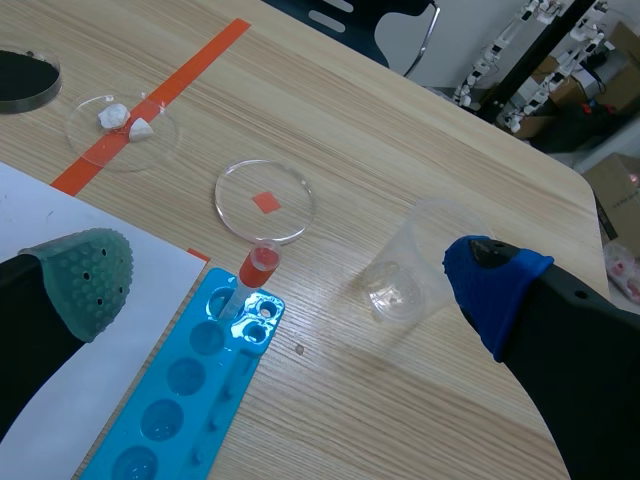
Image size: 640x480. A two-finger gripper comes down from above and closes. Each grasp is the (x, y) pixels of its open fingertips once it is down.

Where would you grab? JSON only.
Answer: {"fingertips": [[106, 150], [123, 98]]}

